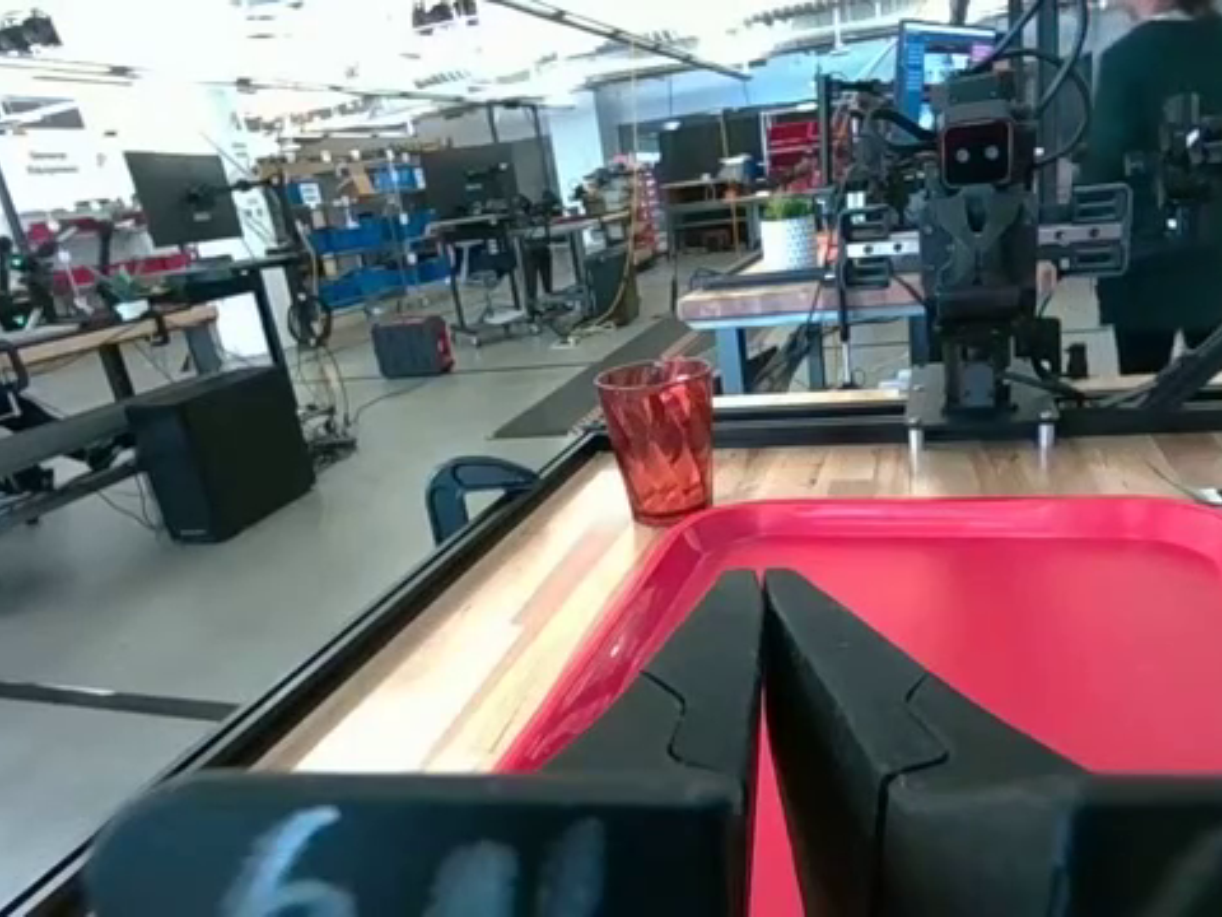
Actual length of the cup seen at <653, 393>, please.
=> around 125 mm
depth from camera for the cup seen at <653, 393>
=> around 607 mm
Can the hand, opened 100 mm, get around the cup seen at <653, 393>?
=> yes
Looking at this photo, what's the depth of the tray?
=> around 432 mm
How far is the cup seen at <653, 393> to the tray seen at <1111, 612>?
=> around 331 mm
